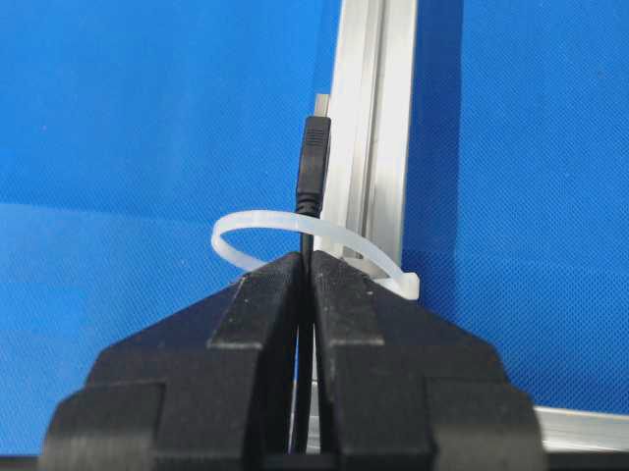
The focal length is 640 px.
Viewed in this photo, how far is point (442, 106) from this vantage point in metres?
0.262

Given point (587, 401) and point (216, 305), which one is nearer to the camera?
point (216, 305)

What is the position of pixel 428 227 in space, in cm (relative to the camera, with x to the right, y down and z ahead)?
(4.5, -0.7, 24.1)

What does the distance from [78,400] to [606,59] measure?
0.871ft

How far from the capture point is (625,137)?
254 mm

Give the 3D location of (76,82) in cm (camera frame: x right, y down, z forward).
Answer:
(-9.9, -6.9, 27.1)

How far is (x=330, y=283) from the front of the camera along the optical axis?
0.122m

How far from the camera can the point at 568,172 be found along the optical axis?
9.78 inches

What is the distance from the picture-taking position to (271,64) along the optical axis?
0.891ft

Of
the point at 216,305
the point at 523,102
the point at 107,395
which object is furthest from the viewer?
the point at 523,102

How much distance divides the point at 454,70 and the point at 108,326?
0.173m

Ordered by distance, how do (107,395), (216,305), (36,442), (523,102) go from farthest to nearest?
(523,102) > (36,442) > (216,305) > (107,395)

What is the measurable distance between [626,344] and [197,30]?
8.38 inches

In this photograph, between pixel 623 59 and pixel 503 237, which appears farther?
pixel 623 59

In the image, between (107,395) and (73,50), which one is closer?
(107,395)

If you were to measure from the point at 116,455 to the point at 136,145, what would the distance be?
0.689 feet

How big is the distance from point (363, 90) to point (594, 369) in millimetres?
128

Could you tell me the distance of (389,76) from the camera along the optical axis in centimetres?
23.8

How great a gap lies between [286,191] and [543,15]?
139mm

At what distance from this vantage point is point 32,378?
8.77 inches

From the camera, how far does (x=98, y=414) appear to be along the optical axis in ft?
0.225

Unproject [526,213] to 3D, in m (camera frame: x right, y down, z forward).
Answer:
(0.082, -0.012, 0.242)

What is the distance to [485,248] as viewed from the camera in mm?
237
